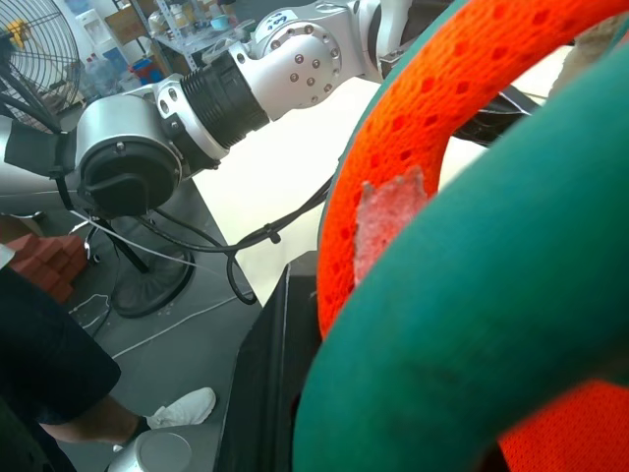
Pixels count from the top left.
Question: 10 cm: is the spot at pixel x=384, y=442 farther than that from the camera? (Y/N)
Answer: N.

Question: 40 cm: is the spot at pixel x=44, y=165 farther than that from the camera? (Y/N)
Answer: N.

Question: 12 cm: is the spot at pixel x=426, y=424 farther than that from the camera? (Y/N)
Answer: N.

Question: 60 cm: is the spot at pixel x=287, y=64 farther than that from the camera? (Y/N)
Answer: N.

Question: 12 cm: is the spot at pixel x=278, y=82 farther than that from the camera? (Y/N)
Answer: Y.

